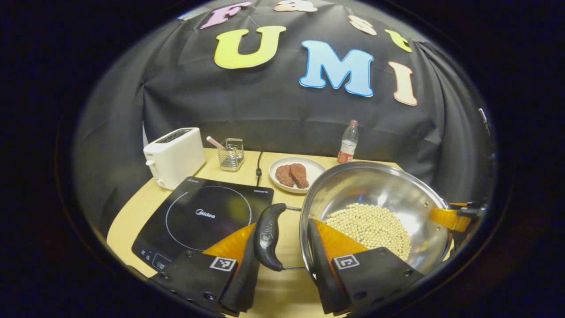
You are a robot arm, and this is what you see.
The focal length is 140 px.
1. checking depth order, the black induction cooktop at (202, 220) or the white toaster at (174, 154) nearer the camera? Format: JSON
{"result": "black induction cooktop"}
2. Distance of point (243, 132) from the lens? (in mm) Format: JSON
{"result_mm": 662}
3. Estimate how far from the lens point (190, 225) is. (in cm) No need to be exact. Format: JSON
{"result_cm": 22}
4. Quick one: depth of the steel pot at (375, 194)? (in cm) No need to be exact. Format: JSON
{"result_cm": 22}
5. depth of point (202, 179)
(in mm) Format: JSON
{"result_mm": 369}
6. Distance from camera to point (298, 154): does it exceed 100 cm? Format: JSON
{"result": false}
